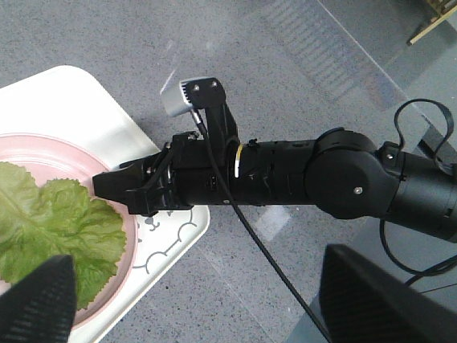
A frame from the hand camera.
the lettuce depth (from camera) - 36 centimeters
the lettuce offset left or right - left 14 centimeters
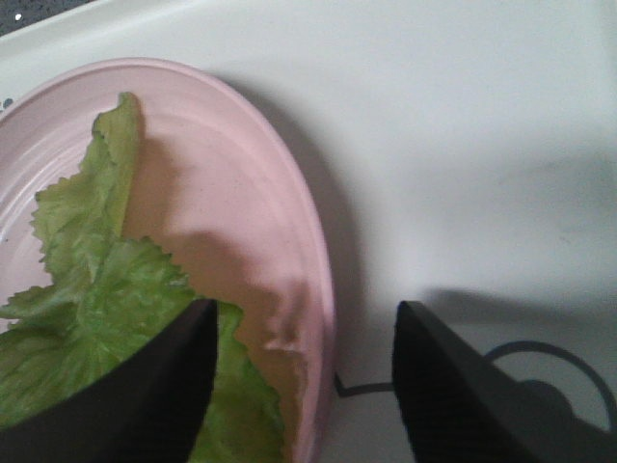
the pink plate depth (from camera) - 17 centimeters
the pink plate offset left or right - left 3 centimeters
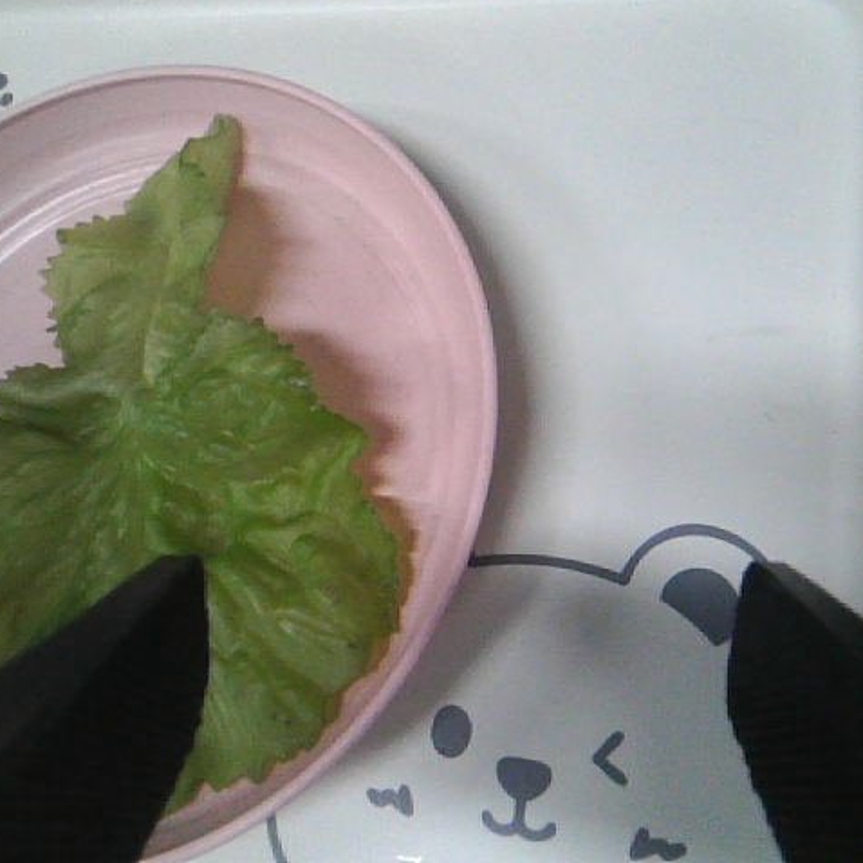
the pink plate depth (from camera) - 23 centimeters
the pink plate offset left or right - left 3 centimeters
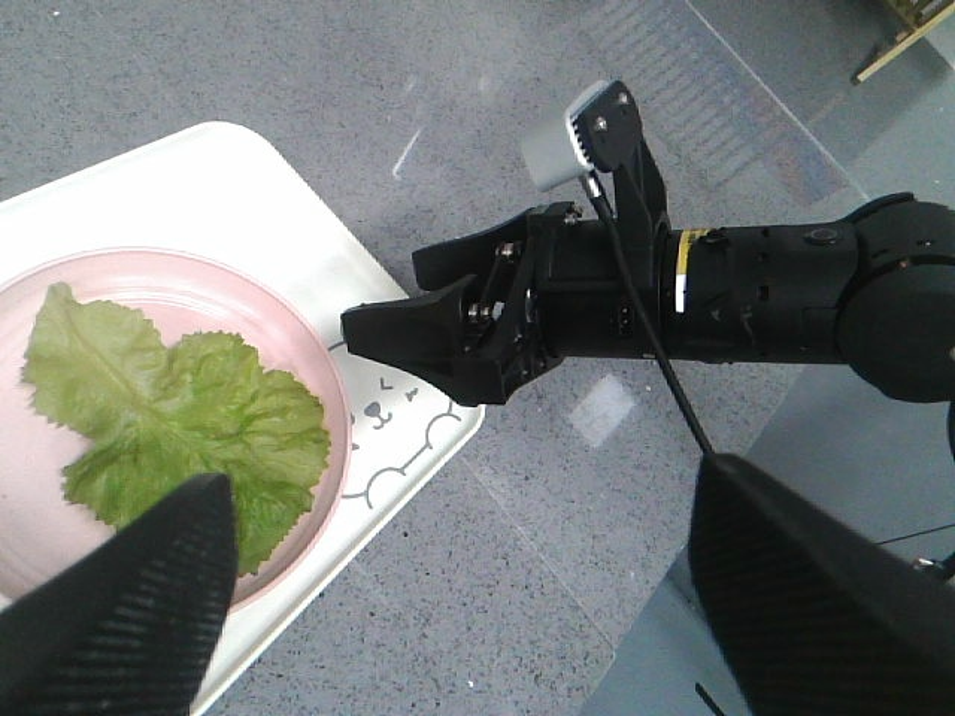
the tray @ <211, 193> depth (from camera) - 46 centimeters
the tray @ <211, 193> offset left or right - left 15 centimeters
